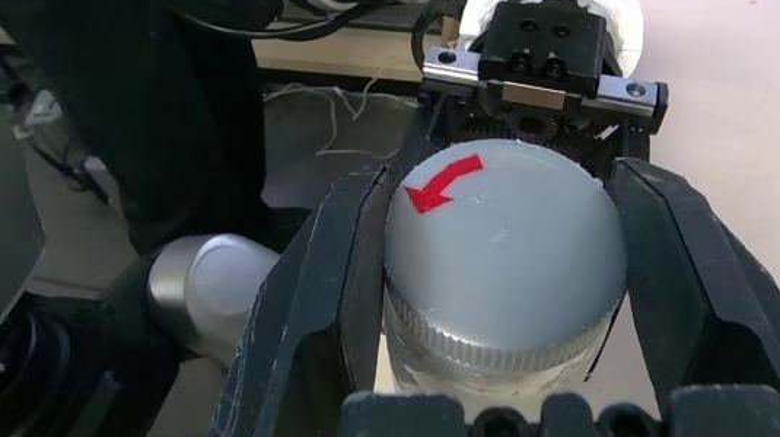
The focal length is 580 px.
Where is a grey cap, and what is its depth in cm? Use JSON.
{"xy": [505, 257], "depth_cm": 11.8}
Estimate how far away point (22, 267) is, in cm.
30.5
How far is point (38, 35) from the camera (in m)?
0.681
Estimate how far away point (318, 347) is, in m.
0.077
